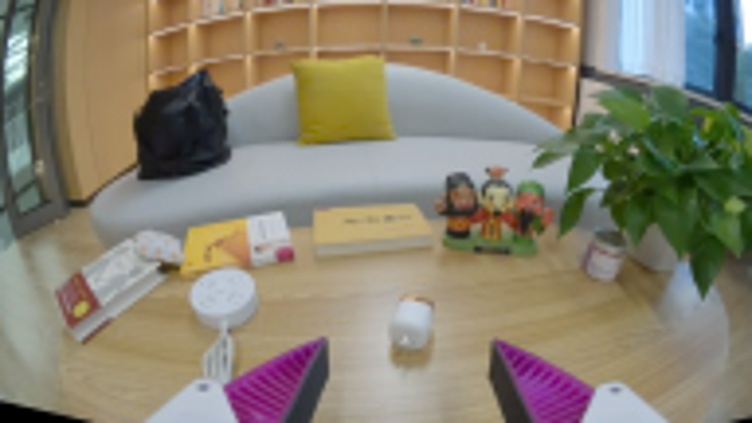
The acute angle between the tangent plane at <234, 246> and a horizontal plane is 1 degree.
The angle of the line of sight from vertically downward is 62 degrees.
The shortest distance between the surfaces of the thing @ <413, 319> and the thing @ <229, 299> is 177 millimetres.
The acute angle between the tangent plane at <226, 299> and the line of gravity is 88 degrees.
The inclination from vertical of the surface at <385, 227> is 89 degrees.
